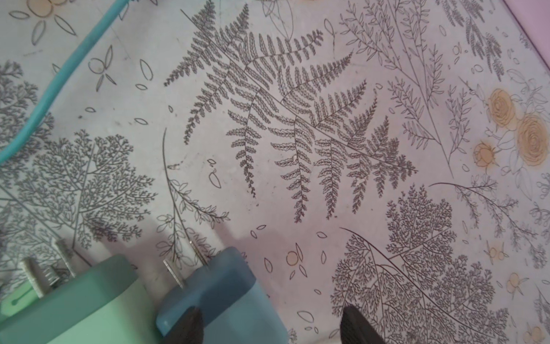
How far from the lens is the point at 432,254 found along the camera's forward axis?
16.6 cm

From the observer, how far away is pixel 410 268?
6.33 inches

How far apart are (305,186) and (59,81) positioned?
119 mm

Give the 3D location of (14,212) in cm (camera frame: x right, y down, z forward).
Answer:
(-11.2, 1.6, 10.4)

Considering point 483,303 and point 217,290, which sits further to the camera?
point 483,303

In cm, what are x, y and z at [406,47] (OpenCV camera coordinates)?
(8.8, -7.8, 16.9)

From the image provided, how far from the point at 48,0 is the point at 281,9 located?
0.364 feet

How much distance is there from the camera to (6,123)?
0.105 m

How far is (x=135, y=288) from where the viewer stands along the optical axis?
3.92 inches

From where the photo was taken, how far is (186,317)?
3.40 inches

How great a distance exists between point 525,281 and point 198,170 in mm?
256

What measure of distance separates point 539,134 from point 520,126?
0.073 feet

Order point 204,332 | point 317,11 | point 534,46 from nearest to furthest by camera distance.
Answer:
point 204,332 → point 317,11 → point 534,46

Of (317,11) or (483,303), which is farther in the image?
(483,303)

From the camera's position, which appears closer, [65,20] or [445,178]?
[65,20]

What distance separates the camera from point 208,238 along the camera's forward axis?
0.126 m

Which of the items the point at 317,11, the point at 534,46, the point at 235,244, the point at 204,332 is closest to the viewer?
the point at 204,332

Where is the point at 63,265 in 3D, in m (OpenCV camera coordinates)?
(-0.094, 0.039, 0.107)

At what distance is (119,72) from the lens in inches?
4.67

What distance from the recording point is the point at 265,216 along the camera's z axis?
0.135m

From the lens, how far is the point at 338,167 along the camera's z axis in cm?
14.9

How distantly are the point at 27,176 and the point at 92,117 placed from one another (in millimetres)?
35

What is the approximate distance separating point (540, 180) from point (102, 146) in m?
0.309
